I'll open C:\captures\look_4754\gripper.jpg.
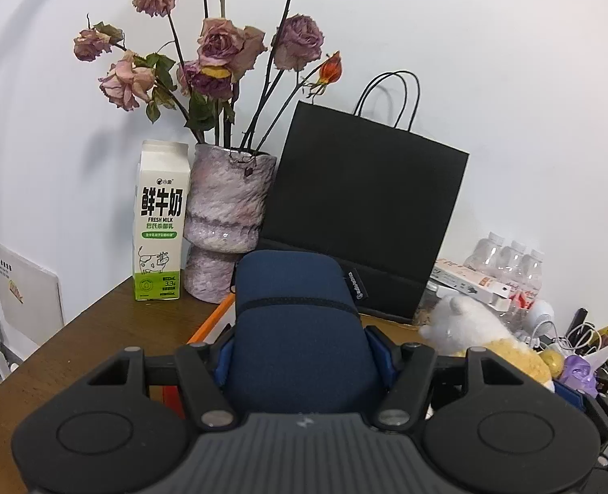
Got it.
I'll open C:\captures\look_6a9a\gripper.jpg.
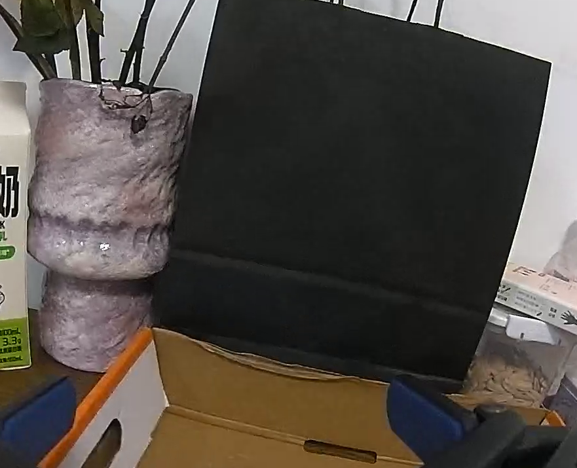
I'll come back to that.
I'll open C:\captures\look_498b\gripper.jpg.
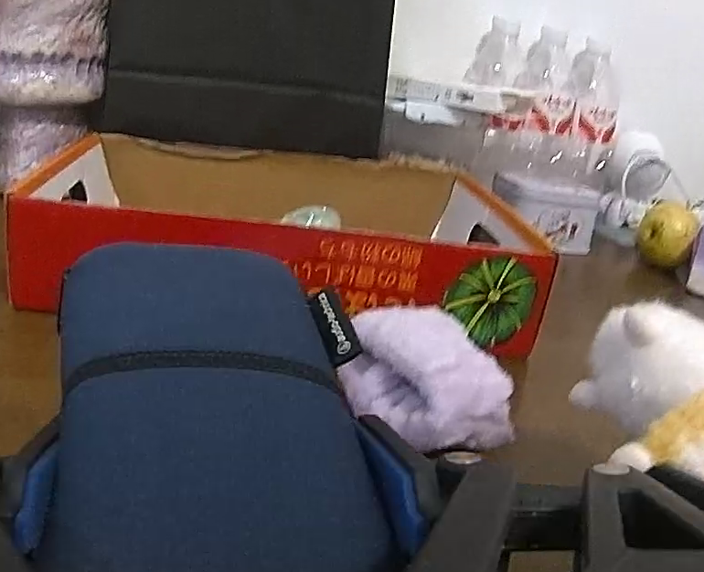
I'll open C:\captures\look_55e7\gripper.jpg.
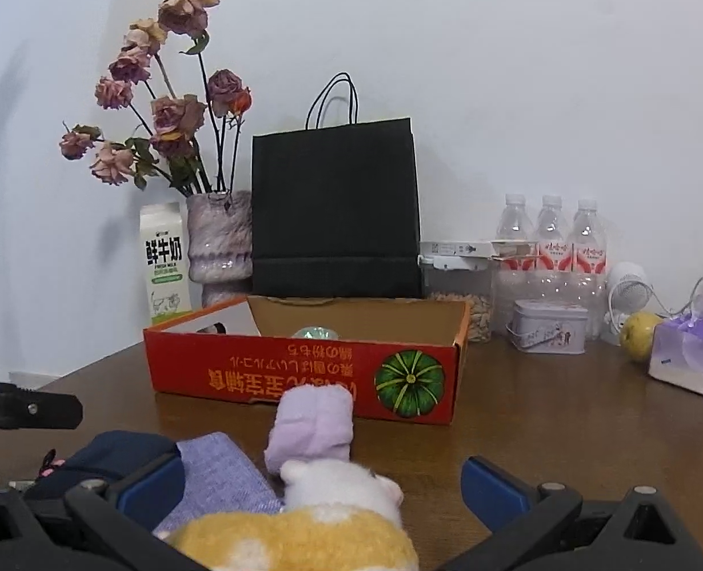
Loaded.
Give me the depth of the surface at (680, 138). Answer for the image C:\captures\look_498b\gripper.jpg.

About 80.8 cm from the camera.

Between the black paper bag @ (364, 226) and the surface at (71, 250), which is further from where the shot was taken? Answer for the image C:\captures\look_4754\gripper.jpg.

The surface at (71, 250), by depth.

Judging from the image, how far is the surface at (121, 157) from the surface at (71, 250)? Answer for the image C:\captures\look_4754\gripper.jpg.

Around 28.4 cm.

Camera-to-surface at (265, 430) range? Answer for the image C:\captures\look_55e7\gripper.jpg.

It's about 33.6 cm away.

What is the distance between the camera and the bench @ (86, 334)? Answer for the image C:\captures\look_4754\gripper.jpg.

29.4 cm.

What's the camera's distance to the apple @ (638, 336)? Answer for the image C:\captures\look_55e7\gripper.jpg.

46.6 cm, roughly.

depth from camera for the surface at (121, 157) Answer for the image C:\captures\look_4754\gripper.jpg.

Roughly 51.2 cm.

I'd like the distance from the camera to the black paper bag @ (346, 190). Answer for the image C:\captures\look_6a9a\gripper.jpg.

It's roughly 34.3 cm from the lens.

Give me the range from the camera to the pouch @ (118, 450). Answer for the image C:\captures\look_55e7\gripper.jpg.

The depth is 22.4 cm.

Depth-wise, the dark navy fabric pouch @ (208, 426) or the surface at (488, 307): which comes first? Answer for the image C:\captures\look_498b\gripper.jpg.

The dark navy fabric pouch @ (208, 426) sits closer.

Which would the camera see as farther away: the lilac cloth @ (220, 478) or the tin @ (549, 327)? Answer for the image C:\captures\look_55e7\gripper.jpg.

It would be the tin.

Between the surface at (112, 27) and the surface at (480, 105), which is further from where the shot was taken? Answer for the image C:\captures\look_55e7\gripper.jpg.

The surface at (112, 27) is farther.

